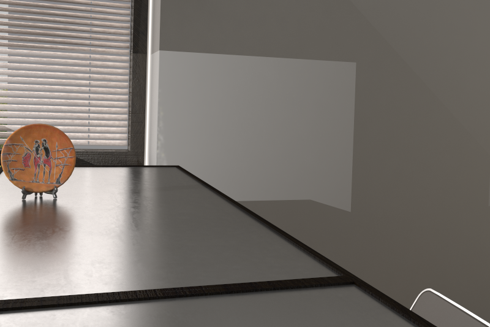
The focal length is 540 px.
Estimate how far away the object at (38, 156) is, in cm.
142.5
